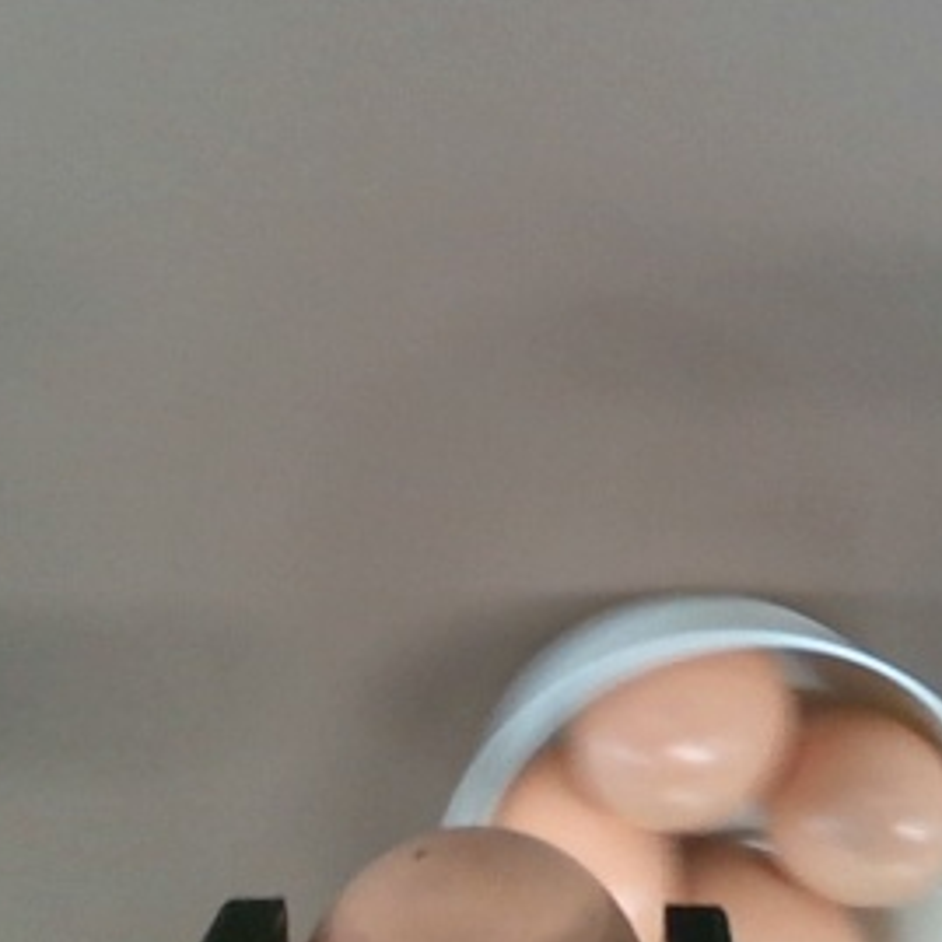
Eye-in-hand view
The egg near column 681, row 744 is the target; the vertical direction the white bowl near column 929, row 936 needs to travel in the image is up.
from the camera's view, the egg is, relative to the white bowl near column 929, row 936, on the left.
